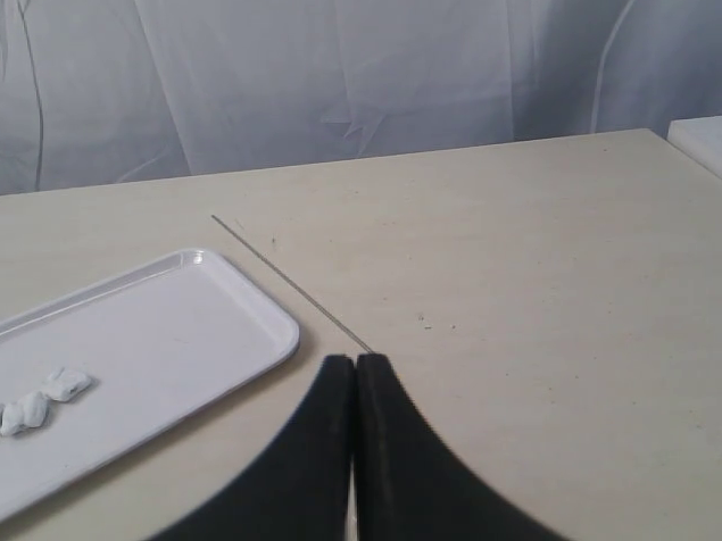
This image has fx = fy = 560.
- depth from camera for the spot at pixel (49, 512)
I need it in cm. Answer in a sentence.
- The spot at pixel (49, 512) appears at a camera distance of 31.1 cm.
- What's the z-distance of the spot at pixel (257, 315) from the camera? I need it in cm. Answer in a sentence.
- The distance between the lens and the spot at pixel (257, 315) is 43.5 cm.
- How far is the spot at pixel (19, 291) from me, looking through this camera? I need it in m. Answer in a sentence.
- From where the picture was taken, the spot at pixel (19, 291) is about 0.502 m away.
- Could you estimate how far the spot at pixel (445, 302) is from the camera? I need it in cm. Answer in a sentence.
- In camera coordinates, the spot at pixel (445, 302) has a depth of 42.7 cm.
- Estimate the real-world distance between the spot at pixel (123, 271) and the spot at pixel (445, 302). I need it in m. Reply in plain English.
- Straight-line distance, the spot at pixel (123, 271) to the spot at pixel (445, 302): 0.281 m.
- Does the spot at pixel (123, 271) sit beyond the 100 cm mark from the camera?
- No.
